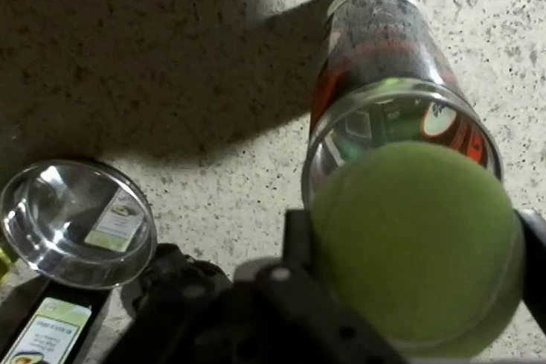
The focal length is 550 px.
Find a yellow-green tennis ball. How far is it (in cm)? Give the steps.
Position in the image: (417, 228)
Opposite edges: (336, 171), (511, 316)
Span in pixels = √((511 − 336)² + (316 − 171)²) = 227 px
True span ≈ 6.2 cm
Distance = focal length × true span ÷ span in pixels = 550 × 6.2 ÷ 227 = 15.0 cm
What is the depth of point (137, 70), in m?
0.417
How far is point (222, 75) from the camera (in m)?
0.415
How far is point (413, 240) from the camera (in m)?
0.148
